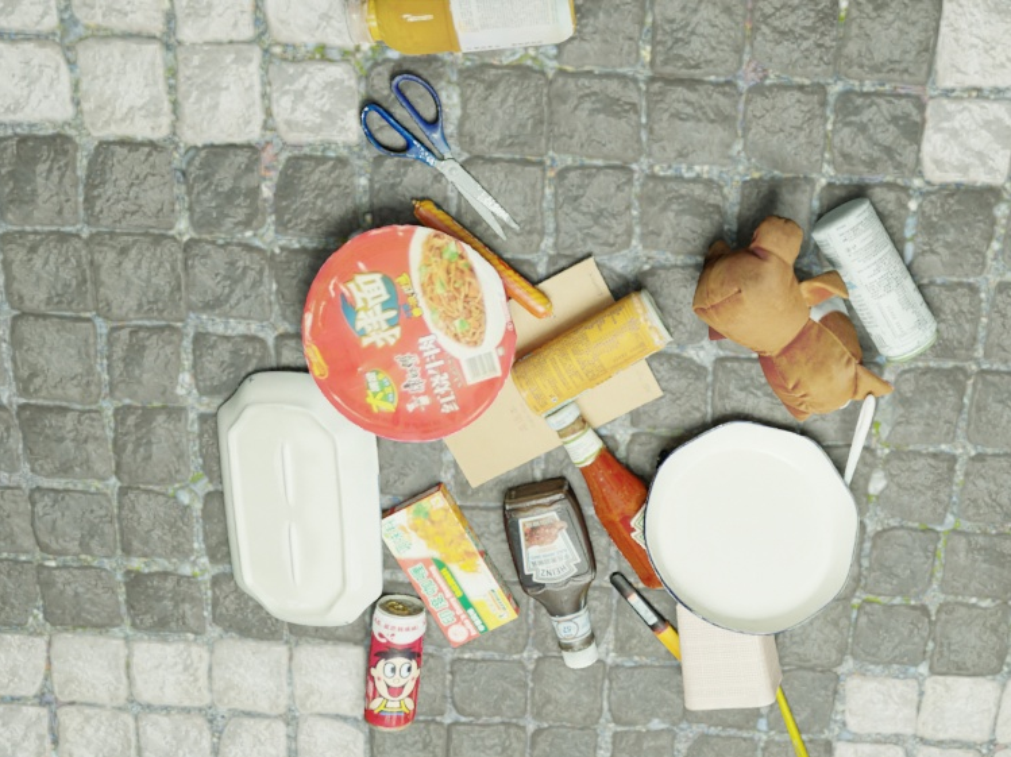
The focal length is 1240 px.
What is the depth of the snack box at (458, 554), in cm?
123.9
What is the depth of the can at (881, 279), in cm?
112.6
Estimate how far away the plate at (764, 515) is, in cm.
117.0
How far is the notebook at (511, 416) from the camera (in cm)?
117.9
